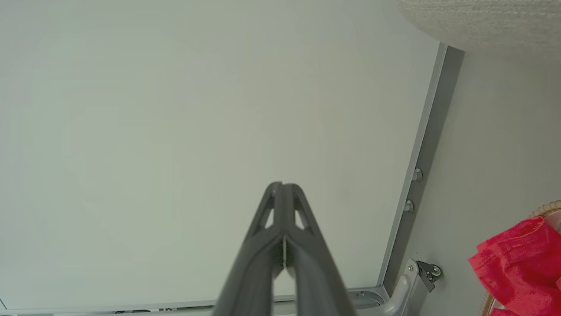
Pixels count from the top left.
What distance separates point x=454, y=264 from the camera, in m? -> It's about 0.699 metres away.
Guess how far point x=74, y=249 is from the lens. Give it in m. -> Its depth is about 0.737 metres.
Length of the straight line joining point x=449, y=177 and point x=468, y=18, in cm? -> Estimated: 57.9 centimetres.
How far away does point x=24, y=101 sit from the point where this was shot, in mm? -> About 568 millimetres from the camera.
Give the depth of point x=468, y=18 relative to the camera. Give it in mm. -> 232 millimetres, roughly.
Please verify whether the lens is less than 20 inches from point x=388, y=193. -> nope
